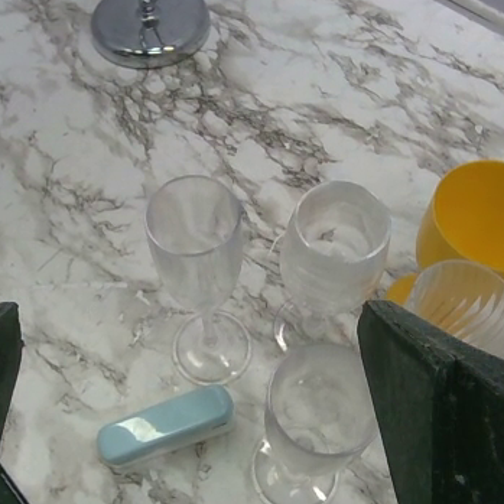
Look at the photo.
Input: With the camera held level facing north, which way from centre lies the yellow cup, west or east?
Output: east
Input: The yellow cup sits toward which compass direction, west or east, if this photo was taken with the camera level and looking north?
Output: east
